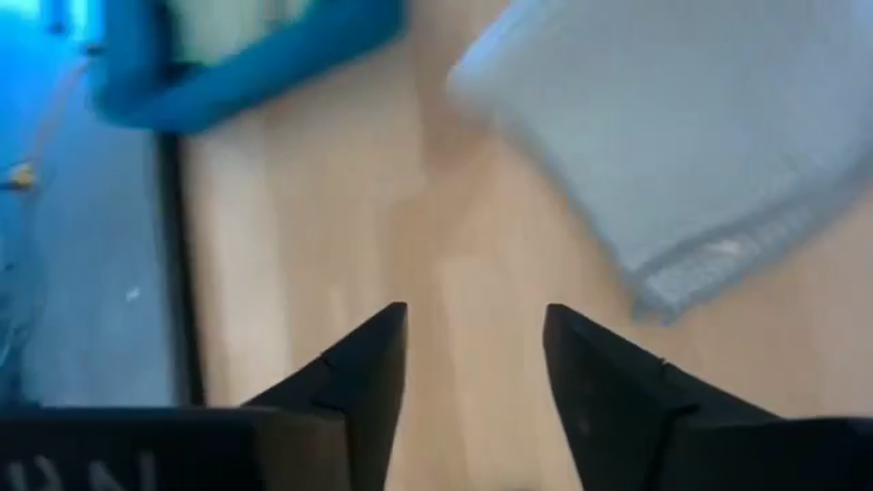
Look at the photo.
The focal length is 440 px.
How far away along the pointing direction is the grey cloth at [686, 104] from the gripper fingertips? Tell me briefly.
149 mm or so.
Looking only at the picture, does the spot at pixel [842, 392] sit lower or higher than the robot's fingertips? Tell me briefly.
In the picture, the spot at pixel [842, 392] appears lower than the robot's fingertips.
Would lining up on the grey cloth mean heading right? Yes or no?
Yes
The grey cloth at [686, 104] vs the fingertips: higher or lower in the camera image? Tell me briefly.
The grey cloth at [686, 104] is higher in the camera image.
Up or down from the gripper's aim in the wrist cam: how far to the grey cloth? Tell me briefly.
The grey cloth is 49 mm up.
